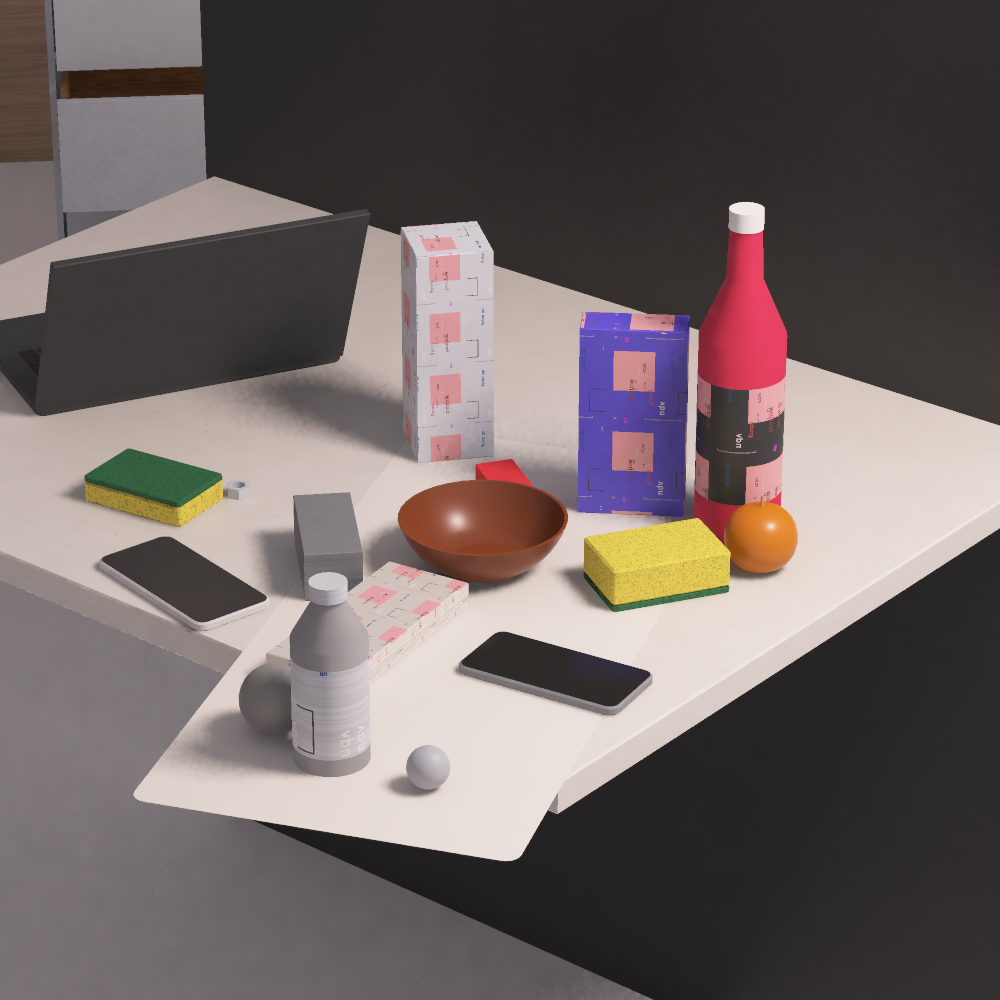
> Give me the depth of the point at (657, 354). Answer in a sentence.
Along the camera's viewing axis, the point at (657, 354) is 323 cm out.
> Tell me how far into the scene the bottle near (740, 383) sits, measured from the camera. Answer in a sentence.
By my estimate, the bottle near (740, 383) is 318 cm from the camera.
> distance from the sponge near (153, 487) to the nut near (238, 490)? Answer in a sentence.
The direct distance between the sponge near (153, 487) and the nut near (238, 490) works out to 8 cm.
> Depth of the nut near (238, 490) from the viewer? Answer in a sentence.
In this image, the depth of the nut near (238, 490) is roughly 332 cm.
